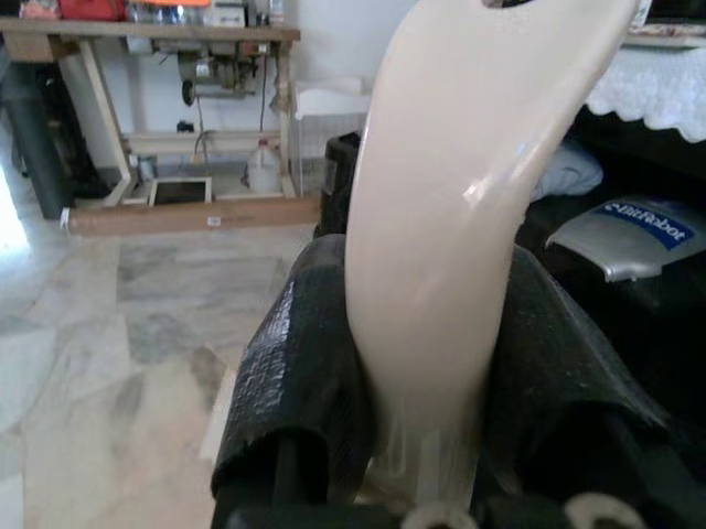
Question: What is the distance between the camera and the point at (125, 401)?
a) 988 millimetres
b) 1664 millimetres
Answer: a) 988 millimetres

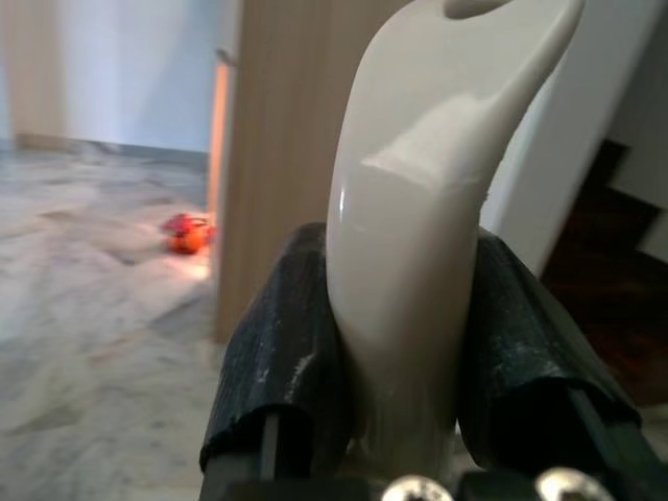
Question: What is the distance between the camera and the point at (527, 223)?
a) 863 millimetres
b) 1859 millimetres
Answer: a) 863 millimetres

